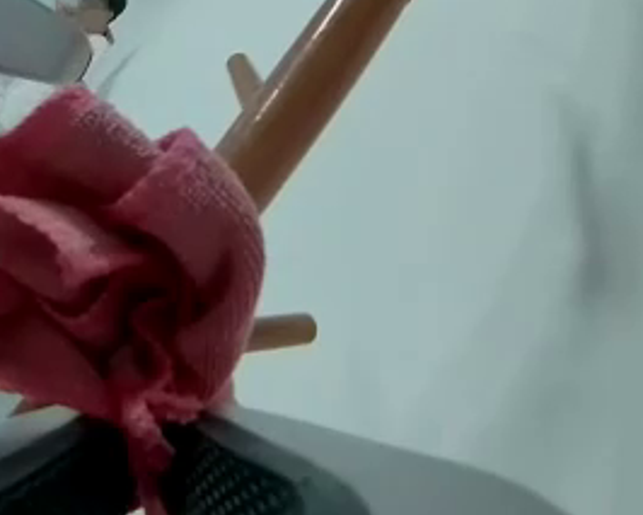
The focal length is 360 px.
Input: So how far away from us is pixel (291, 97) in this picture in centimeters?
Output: 14 cm
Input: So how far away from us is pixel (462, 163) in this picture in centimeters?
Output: 39 cm
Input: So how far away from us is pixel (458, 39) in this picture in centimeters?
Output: 46 cm
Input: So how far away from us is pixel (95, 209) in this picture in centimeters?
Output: 8 cm
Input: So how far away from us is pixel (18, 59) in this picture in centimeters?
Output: 7 cm
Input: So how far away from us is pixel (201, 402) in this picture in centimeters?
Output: 9 cm
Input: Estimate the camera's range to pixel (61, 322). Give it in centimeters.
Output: 7 cm
